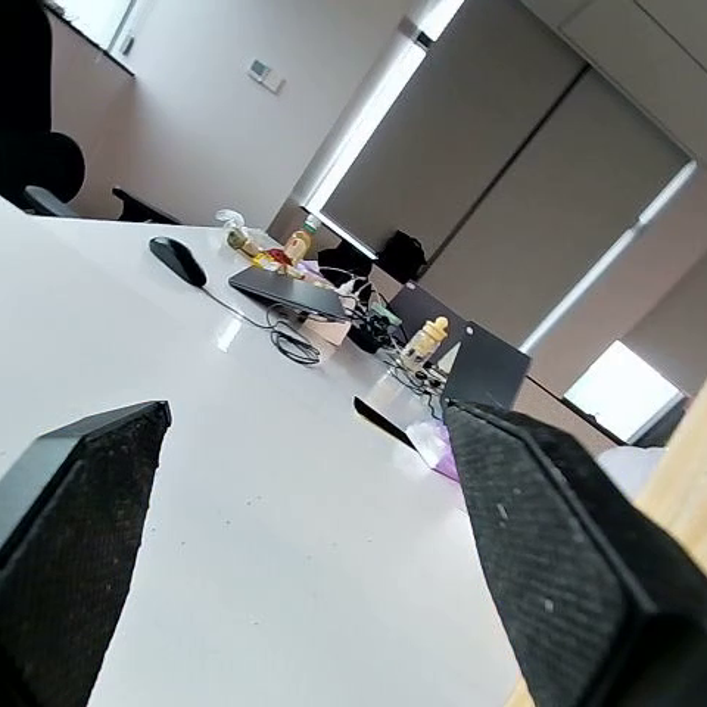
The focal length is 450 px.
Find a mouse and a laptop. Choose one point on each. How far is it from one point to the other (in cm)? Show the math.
Mouse: at (170, 251), depth ≈ 67.3 cm
Laptop: at (271, 287), depth ≈ 89.1 cm
Offset in the image plane ≈ 14.1 cm
Depth offset = 89.1 - 67.3 = 21.8 cm
Total distance = √(offset in the image plane² + depth offset²) = √(14.1² + 21.8²) = 26.0 cm
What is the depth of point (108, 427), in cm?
7.7
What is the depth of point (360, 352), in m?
1.078
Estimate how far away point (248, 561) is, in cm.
27.2
